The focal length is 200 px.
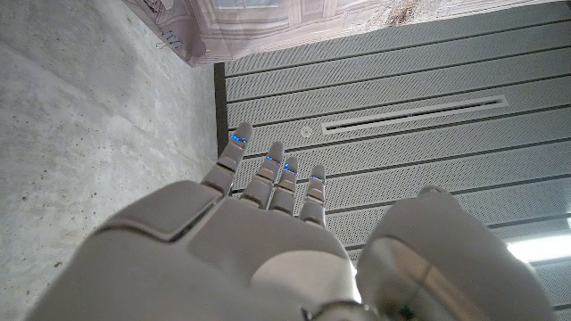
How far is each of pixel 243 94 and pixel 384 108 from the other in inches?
39.03

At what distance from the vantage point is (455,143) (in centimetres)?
126.9

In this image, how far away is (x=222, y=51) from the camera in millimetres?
637

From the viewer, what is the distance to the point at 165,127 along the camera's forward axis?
804mm

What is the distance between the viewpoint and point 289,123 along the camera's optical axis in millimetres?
1363

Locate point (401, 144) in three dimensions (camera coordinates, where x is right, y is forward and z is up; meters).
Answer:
(0.725, 1.285, 0.140)

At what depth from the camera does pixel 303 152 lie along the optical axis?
130.4cm

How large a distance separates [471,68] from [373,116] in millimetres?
791

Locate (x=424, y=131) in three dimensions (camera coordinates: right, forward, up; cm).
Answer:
(88.4, 129.9, 21.7)

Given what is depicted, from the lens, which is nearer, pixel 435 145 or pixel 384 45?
pixel 435 145

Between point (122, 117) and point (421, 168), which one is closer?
point (122, 117)

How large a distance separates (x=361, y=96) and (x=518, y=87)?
1.051 meters

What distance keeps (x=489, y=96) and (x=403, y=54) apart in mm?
615

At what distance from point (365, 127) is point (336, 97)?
28.0 centimetres

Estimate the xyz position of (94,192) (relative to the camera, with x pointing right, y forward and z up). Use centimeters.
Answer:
(-47.4, 48.3, -5.6)

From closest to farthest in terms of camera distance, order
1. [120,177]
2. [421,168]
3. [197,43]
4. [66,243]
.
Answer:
[66,243] < [120,177] < [197,43] < [421,168]

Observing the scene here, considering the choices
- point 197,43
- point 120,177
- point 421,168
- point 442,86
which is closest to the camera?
point 120,177

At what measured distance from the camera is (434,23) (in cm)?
150.7

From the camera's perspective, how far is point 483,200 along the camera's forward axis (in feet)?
3.870

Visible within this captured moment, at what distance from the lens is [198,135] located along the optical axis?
43.16 inches

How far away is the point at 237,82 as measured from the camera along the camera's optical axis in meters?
1.470

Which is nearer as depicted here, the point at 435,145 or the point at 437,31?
the point at 435,145

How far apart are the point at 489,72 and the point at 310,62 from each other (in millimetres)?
1249
